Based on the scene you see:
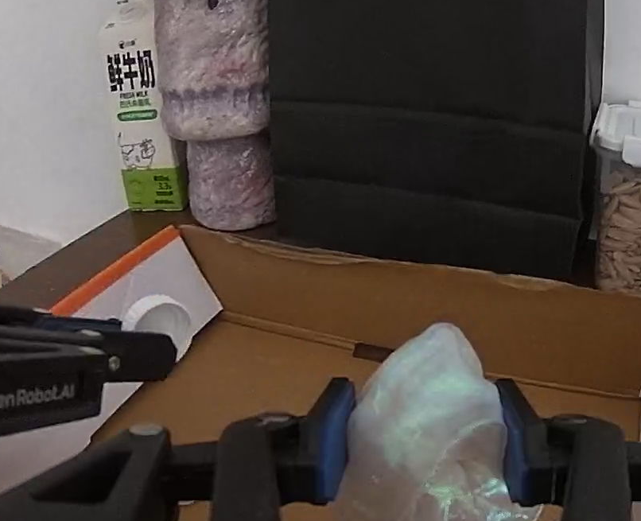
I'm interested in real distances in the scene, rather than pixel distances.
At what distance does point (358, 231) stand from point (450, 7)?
0.19 metres

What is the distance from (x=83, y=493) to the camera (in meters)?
0.08

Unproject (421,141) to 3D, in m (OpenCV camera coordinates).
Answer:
(0.072, -0.086, 0.417)

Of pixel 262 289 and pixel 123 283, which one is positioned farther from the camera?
pixel 262 289

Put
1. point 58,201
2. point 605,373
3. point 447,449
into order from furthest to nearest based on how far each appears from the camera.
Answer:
point 58,201
point 605,373
point 447,449

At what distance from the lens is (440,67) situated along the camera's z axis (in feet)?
1.27

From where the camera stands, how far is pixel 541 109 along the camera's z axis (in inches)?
14.00

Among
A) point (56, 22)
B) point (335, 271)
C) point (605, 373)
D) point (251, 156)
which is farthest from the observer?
point (56, 22)

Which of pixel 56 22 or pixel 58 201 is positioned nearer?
pixel 56 22

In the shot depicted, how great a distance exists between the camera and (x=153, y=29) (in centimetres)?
53.3

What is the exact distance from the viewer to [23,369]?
0.423 ft

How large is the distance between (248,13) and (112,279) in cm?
25.1

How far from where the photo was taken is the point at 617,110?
1.291 ft

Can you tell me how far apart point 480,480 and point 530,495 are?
0.074 ft

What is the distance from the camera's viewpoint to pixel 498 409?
118mm

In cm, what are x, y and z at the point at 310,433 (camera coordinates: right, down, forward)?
(-0.2, 3.1, 10.5)

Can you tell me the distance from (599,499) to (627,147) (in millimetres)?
325

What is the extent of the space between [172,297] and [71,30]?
0.54 m

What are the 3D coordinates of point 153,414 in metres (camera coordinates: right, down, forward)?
(-0.103, 0.092, 0.340)

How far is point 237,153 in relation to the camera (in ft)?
1.73

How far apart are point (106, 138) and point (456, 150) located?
55.1 centimetres

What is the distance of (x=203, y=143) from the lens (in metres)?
0.53

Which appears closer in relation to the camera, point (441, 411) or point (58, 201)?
point (441, 411)
